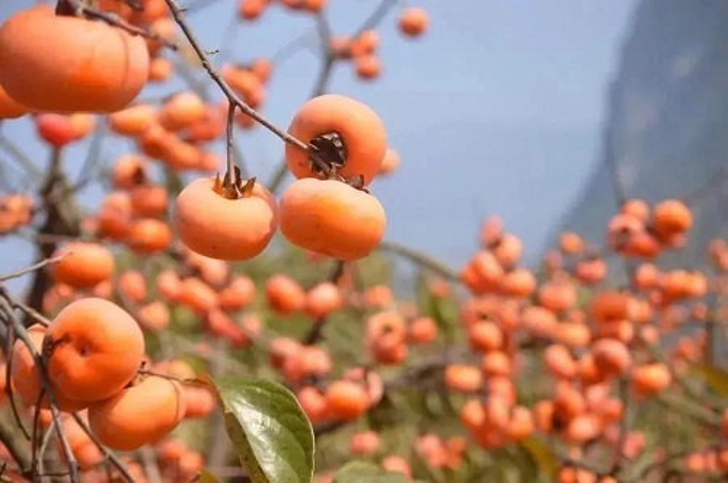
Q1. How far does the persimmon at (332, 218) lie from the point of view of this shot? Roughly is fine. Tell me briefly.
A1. Around 81 cm.

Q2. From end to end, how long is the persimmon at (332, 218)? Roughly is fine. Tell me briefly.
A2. Looks like 6 cm.

